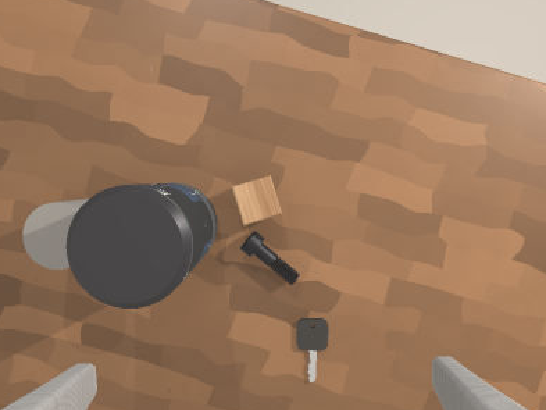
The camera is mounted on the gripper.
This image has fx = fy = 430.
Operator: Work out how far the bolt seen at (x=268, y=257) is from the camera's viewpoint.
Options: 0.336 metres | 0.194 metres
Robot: 0.336 metres
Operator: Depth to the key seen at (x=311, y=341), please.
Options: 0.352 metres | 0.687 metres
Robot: 0.352 metres
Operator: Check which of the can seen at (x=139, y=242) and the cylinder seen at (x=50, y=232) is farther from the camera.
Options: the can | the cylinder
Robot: the cylinder
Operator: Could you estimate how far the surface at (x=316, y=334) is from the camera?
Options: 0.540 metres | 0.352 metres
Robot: 0.352 metres
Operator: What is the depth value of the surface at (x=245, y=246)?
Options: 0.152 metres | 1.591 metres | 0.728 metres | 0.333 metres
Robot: 0.333 metres
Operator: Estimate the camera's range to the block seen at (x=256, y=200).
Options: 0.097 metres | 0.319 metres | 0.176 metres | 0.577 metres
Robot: 0.319 metres
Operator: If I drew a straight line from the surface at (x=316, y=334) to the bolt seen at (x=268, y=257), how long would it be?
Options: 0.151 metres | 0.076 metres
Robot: 0.076 metres
